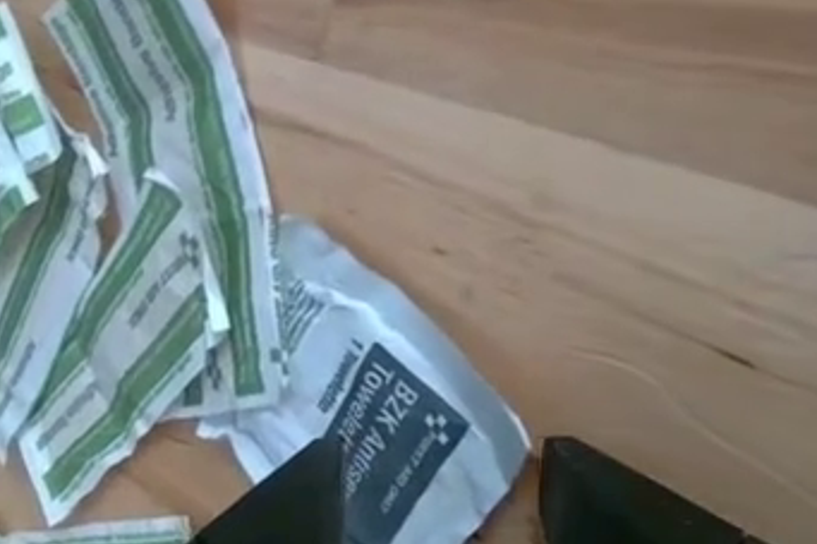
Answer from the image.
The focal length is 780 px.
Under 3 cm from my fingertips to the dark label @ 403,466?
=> Yes
